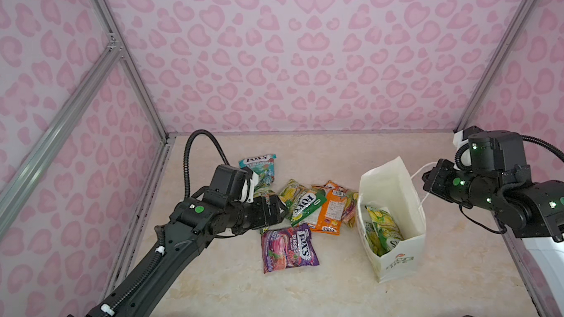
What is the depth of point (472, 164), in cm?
49.7
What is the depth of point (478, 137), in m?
0.474
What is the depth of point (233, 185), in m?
0.604
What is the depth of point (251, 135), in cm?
123.7
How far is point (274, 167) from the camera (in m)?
1.111
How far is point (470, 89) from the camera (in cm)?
112.6
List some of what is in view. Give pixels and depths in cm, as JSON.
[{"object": "purple Fox's candy bag", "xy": [282, 247], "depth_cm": 88.8}]
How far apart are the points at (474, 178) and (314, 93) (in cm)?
70.5
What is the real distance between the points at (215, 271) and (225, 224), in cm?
38.4
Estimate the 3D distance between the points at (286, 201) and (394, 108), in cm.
56.1
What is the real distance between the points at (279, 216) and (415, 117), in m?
0.796
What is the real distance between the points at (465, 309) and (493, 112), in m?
0.665
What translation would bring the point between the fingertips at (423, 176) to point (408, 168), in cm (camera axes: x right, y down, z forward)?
-1.1, -1.5, 6.2
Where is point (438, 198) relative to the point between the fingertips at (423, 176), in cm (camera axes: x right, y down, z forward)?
-0.4, 4.0, -7.5
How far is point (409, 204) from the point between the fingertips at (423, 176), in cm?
9.7
